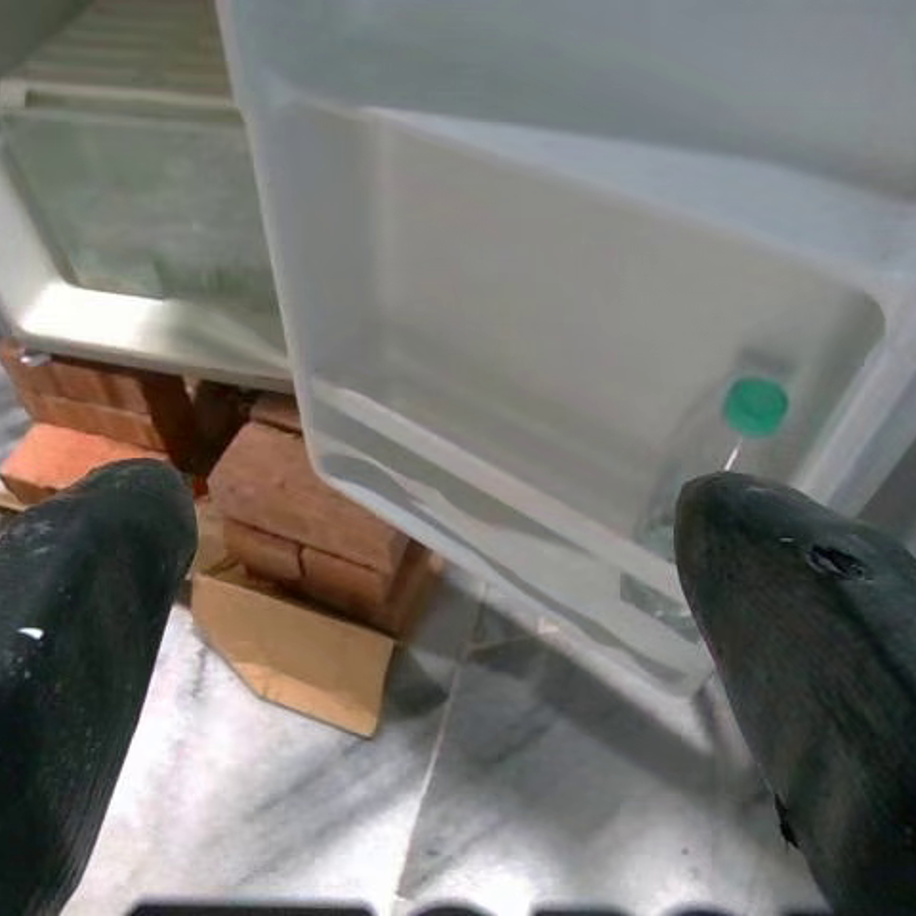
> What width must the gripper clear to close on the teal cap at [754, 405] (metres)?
Maybe 0.031 metres.
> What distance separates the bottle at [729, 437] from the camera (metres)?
I'd say 0.428 metres.
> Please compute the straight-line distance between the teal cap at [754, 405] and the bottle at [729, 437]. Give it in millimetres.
Approximately 33 millimetres.
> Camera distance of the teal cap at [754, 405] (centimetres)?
The teal cap at [754, 405] sits about 40.0 centimetres away.
